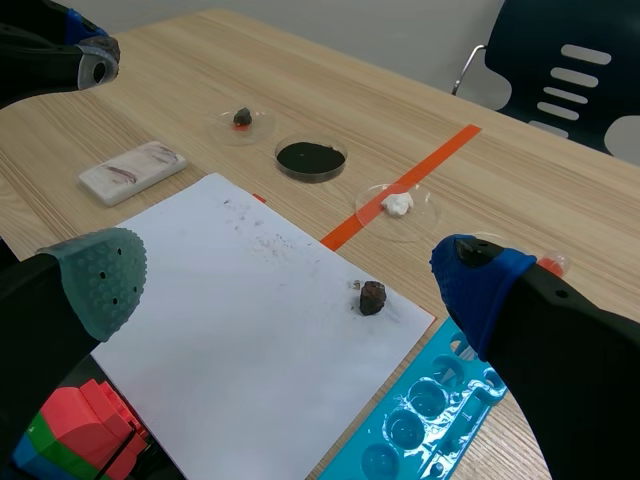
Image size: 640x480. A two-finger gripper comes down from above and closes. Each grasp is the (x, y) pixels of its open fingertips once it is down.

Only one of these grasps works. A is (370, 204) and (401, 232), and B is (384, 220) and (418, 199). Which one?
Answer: B

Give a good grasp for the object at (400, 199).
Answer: [[383, 194], [412, 221]]

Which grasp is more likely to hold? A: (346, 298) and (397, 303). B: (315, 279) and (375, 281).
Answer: A

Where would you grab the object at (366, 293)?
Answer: [[347, 296], [396, 307]]

